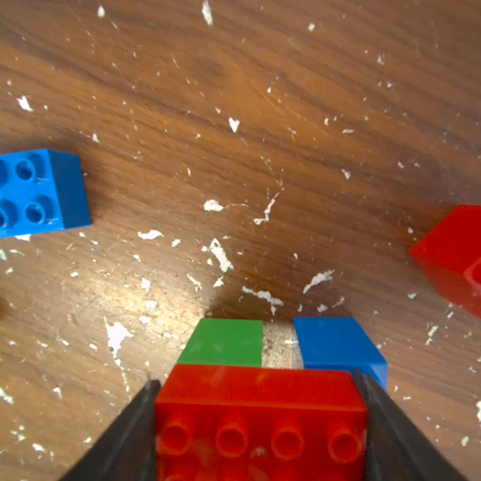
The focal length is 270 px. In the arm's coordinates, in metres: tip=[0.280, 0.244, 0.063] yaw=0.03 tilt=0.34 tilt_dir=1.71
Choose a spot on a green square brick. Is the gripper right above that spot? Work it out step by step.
Green square brick: at (226, 341)
Spot straight below the gripper: (252, 396)
Error right in the image ~ -0.012 m
Error up in the image ~ 0.010 m
Image right, in the arm's axes = (cos(yaw), sin(yaw)) = (cos(0.03), sin(0.03)) = (1.000, 0.030)
Image up, in the arm's axes = (-sin(yaw), cos(yaw)) = (-0.030, 1.000)
Move = error right * image right + error up * image up = -0.012 * (1.000, 0.030) + 0.010 * (-0.030, 1.000) = (-0.012, 0.010) m
Goal = tip + move = (0.280, 0.244) + (-0.012, 0.010) = (0.268, 0.254) m
Length of the move = sqrt((-0.012)**2 + 0.010**2) = 0.016 m
Lined up (within 0.02 m)? 0.016 < 0.02, so yes
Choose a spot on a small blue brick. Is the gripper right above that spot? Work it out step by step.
Small blue brick: at (335, 344)
Spot straight below the gripper: (252, 396)
Error right in the image ~ 0.034 m
Error up in the image ~ 0.009 m
Image right, in the arm's axes = (cos(yaw), sin(yaw)) = (cos(0.03), sin(0.03)) = (1.000, 0.030)
Image up, in the arm's axes = (-sin(yaw), cos(yaw)) = (-0.030, 1.000)
Move = error right * image right + error up * image up = 0.034 * (1.000, 0.030) + 0.009 * (-0.030, 1.000) = (0.034, 0.010) m
Goal = tip + move = (0.280, 0.244) + (0.034, 0.010) = (0.314, 0.254) m
Length of the move = sqrt(0.034**2 + 0.010**2) = 0.035 m
Lined up (within 0.02 m)? 0.035 >= 0.02, so no
